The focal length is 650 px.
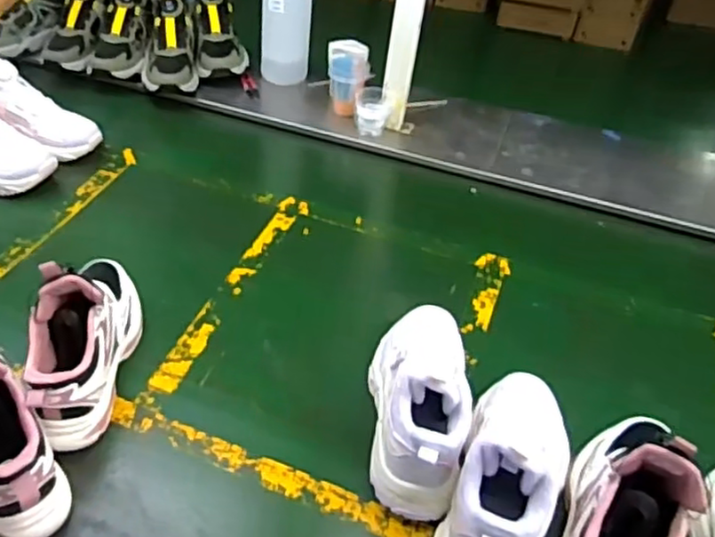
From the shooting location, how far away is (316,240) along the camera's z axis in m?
0.96

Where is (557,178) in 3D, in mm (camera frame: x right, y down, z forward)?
(332, -152, 1136)

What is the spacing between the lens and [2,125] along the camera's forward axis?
0.97m

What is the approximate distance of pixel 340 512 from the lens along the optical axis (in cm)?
64.5

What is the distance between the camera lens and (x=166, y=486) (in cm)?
63.8

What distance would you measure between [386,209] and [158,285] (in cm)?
57.9

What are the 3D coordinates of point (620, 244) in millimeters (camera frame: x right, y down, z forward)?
(390, -36, 1025)

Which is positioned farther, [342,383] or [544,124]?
[544,124]

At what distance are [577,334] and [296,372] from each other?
0.37m

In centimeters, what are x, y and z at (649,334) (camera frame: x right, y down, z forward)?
(38.3, 8.7, 91.0)

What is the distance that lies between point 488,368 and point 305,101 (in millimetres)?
740

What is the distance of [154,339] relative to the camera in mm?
811

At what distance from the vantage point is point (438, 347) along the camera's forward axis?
719mm

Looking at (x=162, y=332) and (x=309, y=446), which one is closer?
(x=309, y=446)

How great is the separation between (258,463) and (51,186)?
633mm

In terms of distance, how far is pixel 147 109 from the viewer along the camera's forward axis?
1.23m

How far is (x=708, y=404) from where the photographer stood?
2.689ft

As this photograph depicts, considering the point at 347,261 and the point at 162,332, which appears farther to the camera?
the point at 347,261

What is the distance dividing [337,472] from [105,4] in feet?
3.47

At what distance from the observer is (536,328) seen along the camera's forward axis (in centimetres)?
87.9

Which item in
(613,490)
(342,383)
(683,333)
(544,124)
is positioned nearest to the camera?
(613,490)

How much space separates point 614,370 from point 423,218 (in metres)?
0.37

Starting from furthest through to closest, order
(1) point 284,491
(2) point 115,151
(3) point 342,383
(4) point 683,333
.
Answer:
(2) point 115,151 > (4) point 683,333 > (3) point 342,383 > (1) point 284,491
